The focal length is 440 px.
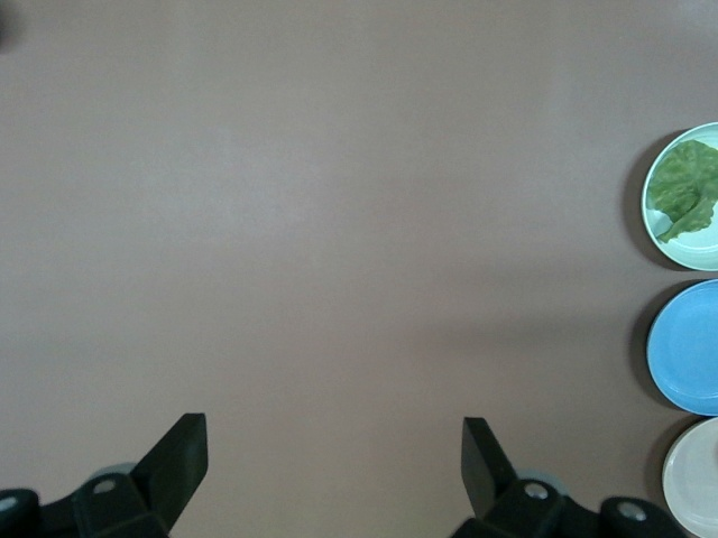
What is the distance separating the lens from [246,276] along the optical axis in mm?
631

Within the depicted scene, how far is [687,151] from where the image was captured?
584 millimetres

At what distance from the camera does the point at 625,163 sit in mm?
602

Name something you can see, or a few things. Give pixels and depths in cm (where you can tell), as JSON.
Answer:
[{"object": "mint green plate", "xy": [703, 248]}, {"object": "empty blue plate", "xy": [690, 349], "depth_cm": 61.7}, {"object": "wrinkly green lettuce", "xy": [684, 188], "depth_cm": 59.1}]

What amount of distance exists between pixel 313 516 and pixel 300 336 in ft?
0.931

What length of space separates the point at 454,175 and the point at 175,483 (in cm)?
55.4

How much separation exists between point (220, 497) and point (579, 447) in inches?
21.69

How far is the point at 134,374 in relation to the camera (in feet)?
2.134

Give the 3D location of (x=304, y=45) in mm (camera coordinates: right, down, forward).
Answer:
(-80, -315, 596)

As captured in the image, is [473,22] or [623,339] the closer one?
[473,22]

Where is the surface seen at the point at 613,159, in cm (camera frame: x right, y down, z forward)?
(34.9, -15.9, 60.1)

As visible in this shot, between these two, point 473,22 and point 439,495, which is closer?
point 473,22

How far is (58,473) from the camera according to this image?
67.0 cm

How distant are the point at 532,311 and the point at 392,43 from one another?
424mm

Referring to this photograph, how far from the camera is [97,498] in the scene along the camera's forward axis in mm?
100

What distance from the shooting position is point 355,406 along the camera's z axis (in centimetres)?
64.6

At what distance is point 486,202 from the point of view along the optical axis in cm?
61.2

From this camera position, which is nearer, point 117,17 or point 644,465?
point 117,17
